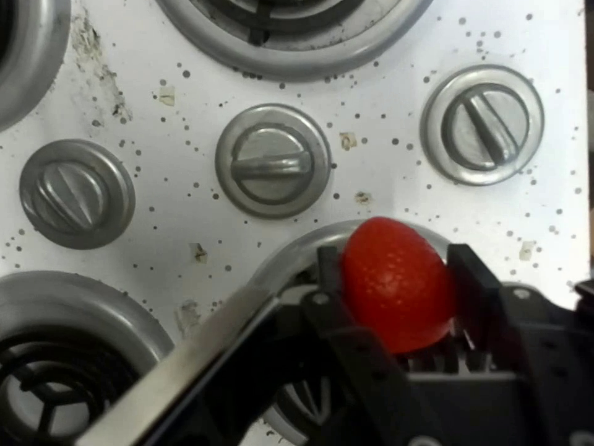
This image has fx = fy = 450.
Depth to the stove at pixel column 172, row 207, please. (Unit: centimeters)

Roughly 23.2 cm.

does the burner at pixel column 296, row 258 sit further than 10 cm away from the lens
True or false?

true

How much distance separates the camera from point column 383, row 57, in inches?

It's roughly 8.2 in from the lens.

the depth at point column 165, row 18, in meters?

0.211 m.

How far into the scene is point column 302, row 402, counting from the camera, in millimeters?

Maybe 259 mm.

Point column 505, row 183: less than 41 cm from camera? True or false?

true

